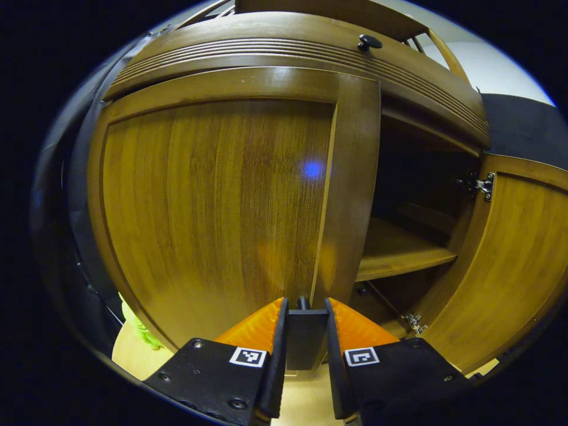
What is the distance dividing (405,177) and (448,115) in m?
0.289

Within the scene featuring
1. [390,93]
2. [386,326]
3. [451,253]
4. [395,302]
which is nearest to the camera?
[390,93]

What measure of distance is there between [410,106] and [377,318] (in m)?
0.536

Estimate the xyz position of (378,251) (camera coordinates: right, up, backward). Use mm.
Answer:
(151, -71, -272)

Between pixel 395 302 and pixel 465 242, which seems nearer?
pixel 465 242

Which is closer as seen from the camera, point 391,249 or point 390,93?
point 390,93

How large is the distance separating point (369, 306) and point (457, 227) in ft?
1.179

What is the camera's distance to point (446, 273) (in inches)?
9.73

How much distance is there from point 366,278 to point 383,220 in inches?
12.76

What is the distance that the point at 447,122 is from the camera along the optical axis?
0.137 meters

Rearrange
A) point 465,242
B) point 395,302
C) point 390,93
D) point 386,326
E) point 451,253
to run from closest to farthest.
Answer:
point 390,93
point 465,242
point 451,253
point 386,326
point 395,302

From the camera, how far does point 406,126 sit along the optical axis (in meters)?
0.165

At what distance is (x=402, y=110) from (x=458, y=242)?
281mm

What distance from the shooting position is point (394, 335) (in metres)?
0.316

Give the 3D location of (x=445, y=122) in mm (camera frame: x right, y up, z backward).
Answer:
(186, 127, -136)

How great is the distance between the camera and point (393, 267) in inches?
8.45

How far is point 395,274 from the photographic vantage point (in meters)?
0.209

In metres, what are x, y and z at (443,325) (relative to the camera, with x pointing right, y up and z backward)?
(0.314, -0.263, -0.211)

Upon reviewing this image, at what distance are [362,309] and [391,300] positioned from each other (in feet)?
0.298

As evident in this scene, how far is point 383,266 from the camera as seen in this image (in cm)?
21.8

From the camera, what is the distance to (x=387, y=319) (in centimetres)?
37.8

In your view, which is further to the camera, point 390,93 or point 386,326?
point 386,326

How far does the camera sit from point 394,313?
38.9 centimetres
